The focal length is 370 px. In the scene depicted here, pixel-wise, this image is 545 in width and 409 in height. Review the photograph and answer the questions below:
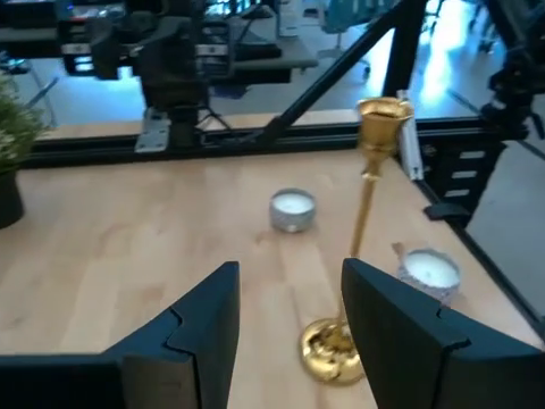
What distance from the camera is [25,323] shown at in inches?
14.27

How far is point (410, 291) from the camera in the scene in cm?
8.3

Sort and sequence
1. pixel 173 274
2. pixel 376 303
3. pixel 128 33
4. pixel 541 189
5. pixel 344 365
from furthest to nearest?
pixel 541 189, pixel 173 274, pixel 128 33, pixel 344 365, pixel 376 303

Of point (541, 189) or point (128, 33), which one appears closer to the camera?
point (128, 33)

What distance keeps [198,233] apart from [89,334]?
0.593 ft

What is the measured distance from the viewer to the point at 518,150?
8.811ft

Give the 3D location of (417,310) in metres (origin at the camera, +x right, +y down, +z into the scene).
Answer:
(0.028, 0.021, 0.073)

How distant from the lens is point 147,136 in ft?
2.189

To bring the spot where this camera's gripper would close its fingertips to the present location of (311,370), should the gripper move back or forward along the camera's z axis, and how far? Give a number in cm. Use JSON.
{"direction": "forward", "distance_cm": 22.1}

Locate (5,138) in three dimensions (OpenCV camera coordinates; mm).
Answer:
(-305, -76, 400)

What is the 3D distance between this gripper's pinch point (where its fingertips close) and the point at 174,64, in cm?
31.3

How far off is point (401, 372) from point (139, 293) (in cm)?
37.6

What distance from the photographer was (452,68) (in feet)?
12.434

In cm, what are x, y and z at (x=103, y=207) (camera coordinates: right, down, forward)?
(-24.8, 0.4, 52.6)

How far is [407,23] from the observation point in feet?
1.884

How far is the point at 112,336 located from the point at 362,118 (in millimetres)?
311

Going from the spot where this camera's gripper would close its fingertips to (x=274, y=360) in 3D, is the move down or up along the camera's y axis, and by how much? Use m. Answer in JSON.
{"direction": "down", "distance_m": 0.125}

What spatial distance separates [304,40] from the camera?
3.462 feet

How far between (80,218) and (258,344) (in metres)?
0.321

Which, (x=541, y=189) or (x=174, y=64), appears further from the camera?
(x=541, y=189)

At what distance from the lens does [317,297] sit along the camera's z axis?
404 millimetres

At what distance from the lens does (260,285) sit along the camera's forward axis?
415mm

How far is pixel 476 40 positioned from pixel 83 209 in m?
5.083

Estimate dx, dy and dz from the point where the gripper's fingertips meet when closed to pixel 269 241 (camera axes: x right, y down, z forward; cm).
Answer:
(-0.9, 2.8, 36.8)

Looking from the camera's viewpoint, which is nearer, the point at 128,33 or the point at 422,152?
the point at 128,33

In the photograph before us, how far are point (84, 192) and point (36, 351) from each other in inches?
11.02

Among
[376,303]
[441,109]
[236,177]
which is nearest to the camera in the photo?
[376,303]
